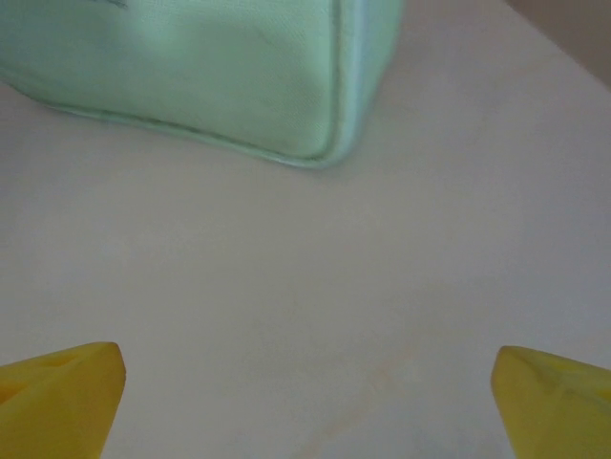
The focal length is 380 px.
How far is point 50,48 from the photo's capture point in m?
0.20

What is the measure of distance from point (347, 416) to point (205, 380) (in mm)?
60

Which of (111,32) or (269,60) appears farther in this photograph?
(111,32)

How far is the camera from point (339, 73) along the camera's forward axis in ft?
0.48

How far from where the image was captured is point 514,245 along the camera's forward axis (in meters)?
0.18

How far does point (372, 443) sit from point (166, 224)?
145mm

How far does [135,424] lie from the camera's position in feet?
0.48

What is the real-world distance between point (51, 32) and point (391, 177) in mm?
195

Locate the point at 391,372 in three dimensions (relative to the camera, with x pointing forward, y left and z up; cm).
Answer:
(15.2, -3.6, -5.8)

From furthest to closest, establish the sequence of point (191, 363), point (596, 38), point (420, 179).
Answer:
point (596, 38) → point (420, 179) → point (191, 363)

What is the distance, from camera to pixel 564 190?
0.648 ft

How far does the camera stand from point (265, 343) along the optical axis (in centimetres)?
16.3

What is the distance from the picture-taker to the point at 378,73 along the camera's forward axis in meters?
0.20

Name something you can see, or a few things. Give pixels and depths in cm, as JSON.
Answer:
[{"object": "mint-green zipped bag", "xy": [210, 76], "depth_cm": 17.3}]

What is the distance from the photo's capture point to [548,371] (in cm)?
7.6

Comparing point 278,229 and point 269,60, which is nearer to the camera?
point 269,60

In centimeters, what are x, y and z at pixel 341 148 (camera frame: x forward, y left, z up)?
(18.7, -1.9, 4.0)

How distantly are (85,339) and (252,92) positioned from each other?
13.6cm
